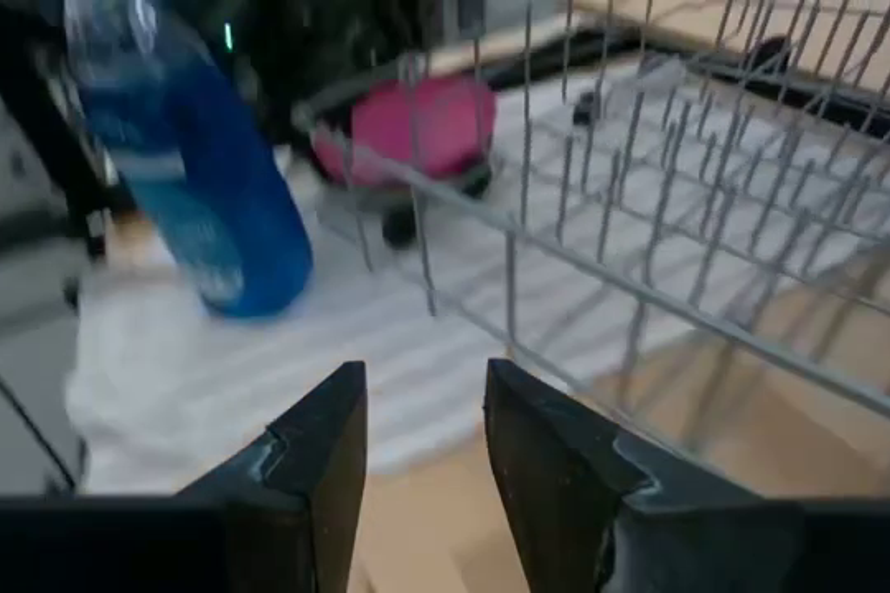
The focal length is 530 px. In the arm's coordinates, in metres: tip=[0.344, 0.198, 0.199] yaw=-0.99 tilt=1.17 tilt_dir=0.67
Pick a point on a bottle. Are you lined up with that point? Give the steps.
Bottle: pixel (163, 109)
Where the gripper would land if lowered vertically: below the picture
Error right in the picture ≈ -0.157 m
Error up in the picture ≈ 0.249 m
Picture right, in the arm's axes = (cos(yaw), sin(yaw)) = (cos(-0.99), sin(-0.99)) = (0.549, -0.836)
Picture up, in the arm's axes = (-sin(yaw), cos(yaw)) = (0.836, 0.549)
Move = error right · picture right + error up · picture up = -0.157 · (0.549, -0.836) + 0.249 · (0.836, 0.549) = (0.122, 0.268) m
Goal = tip + move = (0.344, 0.198) + (0.122, 0.268) = (0.466, 0.466) m
Distance to move = √(0.122² + 0.268²) = 0.294 m
Lined up (within 0.02 m)? 0.294 ≥ 0.02, so no
